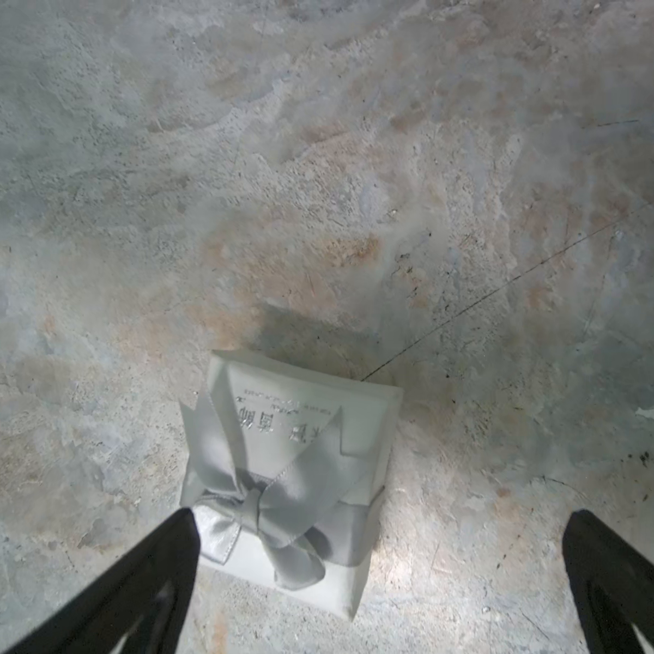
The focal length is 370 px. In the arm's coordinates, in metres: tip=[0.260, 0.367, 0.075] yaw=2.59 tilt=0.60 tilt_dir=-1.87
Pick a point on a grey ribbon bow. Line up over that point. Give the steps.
Grey ribbon bow: pixel (280, 510)
Where the gripper would land: (404, 465)
Gap right in the picture ~ -0.039 m
Gap up in the picture ~ -0.006 m
Picture right, in the arm's axes = (cos(yaw), sin(yaw)) = (cos(2.59), sin(2.59)) = (-0.852, 0.524)
Picture up, in the arm's axes = (-sin(yaw), cos(yaw)) = (-0.524, -0.852)
Move = gap right * picture right + gap up * picture up = -0.039 * (-0.852, 0.524) + (-0.006) * (-0.524, -0.852) = (0.036, -0.015) m
Goal = tip + move = (0.260, 0.367) + (0.036, -0.015) = (0.296, 0.352) m
Distance to move = sqrt(0.036**2 + (-0.015)**2) = 0.039 m
Lined up already (within 0.02 m)? 0.039 >= 0.02, so no
